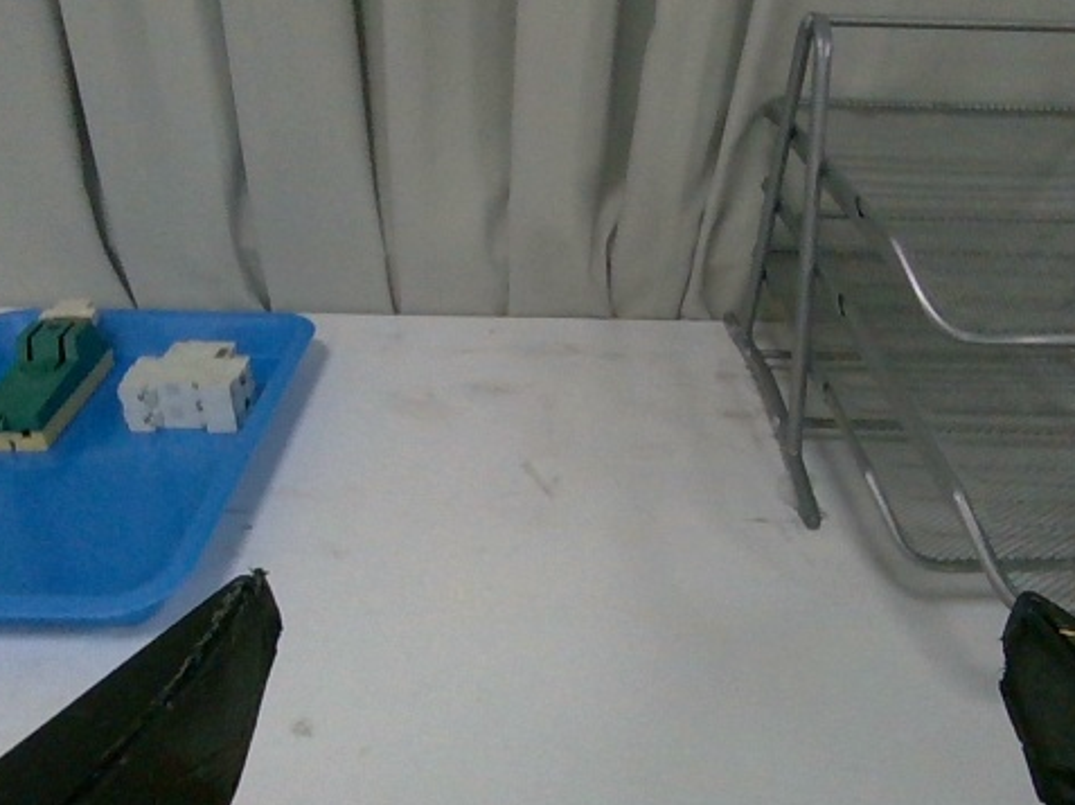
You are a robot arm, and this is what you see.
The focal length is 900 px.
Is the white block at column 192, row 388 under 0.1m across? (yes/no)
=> yes
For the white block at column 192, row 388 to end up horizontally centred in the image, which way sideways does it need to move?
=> right
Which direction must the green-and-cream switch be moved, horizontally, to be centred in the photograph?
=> right
